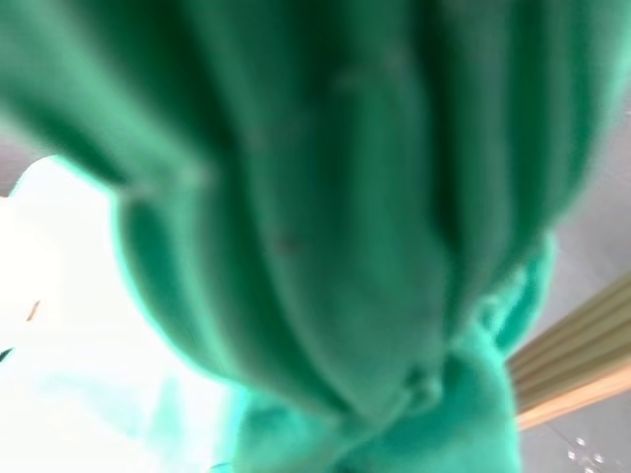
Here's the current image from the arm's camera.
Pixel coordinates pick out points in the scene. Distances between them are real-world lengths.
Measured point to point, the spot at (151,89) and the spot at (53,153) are 1.6cm apart.
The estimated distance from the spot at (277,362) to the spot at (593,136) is 6.0cm.
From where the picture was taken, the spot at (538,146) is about 5.2cm away.
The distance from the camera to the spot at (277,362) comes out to 5.8cm.
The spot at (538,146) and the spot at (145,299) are 5.7cm apart.
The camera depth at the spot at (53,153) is 4.7cm.
